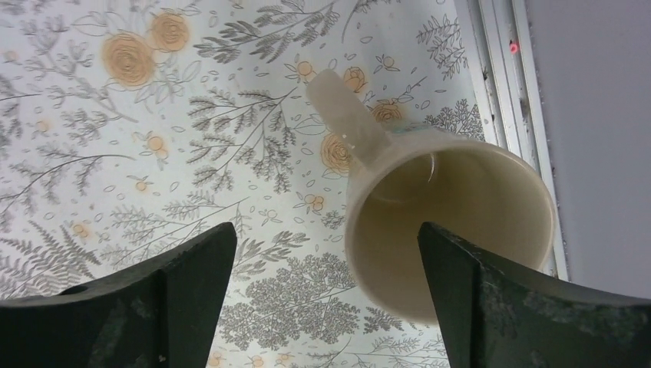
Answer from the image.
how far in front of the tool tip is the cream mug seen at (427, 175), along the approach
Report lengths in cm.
~9.9 centimetres.
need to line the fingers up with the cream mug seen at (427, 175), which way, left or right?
Right.
